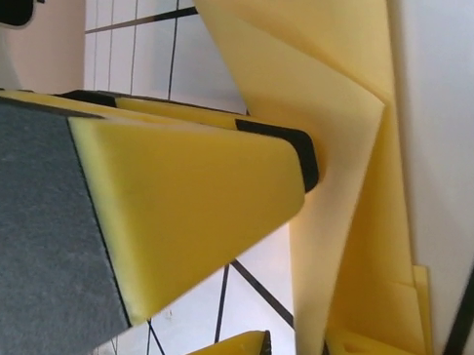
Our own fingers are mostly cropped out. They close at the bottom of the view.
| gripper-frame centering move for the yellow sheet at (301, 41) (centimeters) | right by 0.2 / up by 6.6 |
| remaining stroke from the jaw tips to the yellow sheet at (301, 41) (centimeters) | 5.3 |
